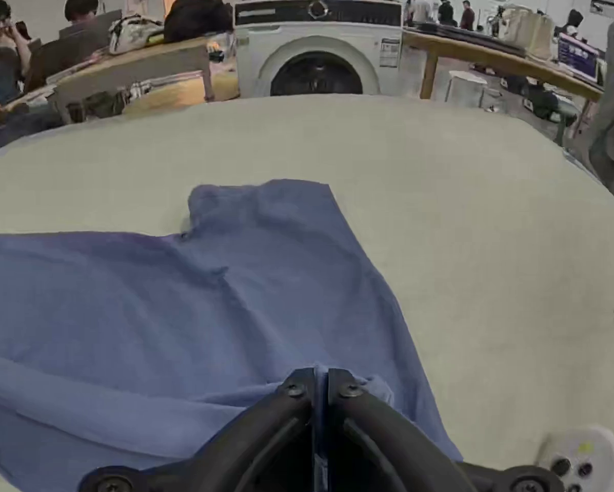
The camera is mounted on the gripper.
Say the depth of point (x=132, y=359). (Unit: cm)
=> 19.1
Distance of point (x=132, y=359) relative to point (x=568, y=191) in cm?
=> 65.5
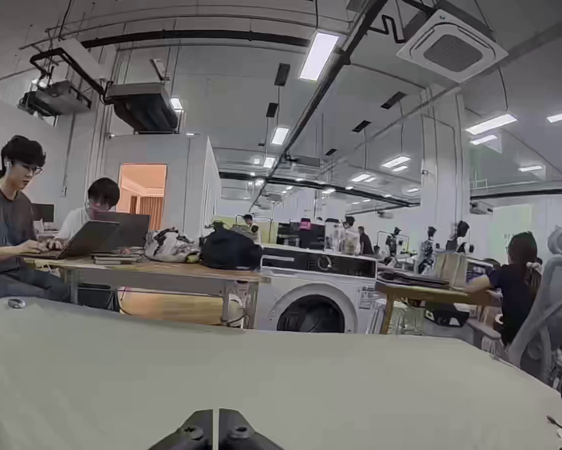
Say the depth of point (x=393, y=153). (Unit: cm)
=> 789.8
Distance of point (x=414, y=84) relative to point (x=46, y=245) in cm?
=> 785.8
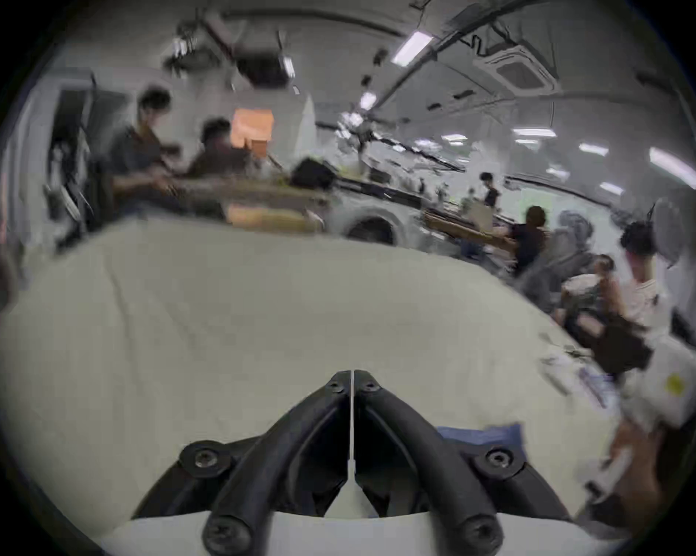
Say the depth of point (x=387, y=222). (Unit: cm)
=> 130.0
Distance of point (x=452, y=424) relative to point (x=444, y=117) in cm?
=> 904.9
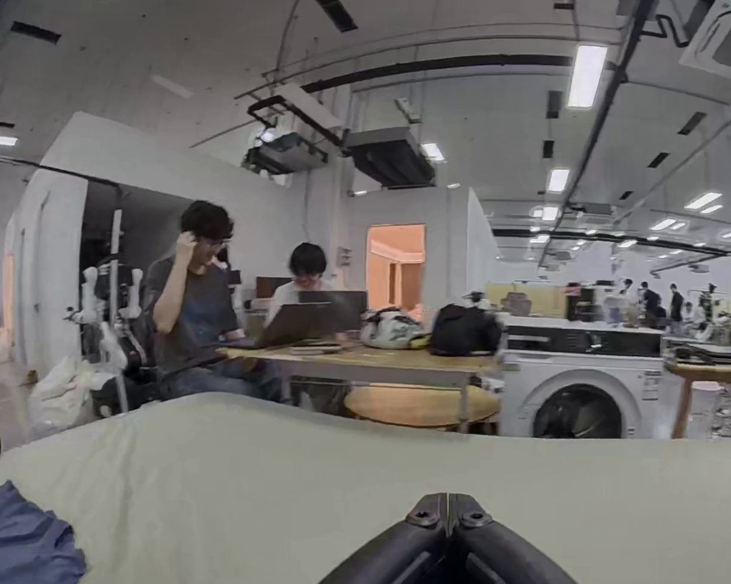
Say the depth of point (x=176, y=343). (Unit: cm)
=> 135.6
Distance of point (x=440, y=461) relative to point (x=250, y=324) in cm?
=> 400.4
